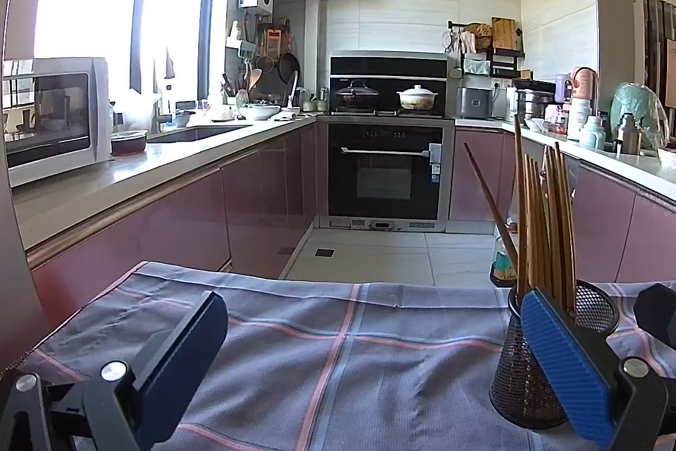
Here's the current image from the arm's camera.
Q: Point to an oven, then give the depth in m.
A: 389,173, 2.42 m
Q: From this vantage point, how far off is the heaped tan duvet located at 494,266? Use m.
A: not in view
